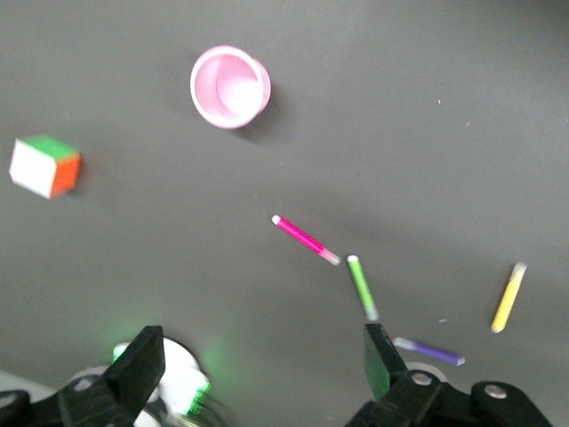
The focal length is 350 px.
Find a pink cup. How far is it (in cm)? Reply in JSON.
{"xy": [228, 86], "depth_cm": 50.4}
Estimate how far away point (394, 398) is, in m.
0.097
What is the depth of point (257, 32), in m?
0.480
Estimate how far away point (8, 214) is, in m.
0.617
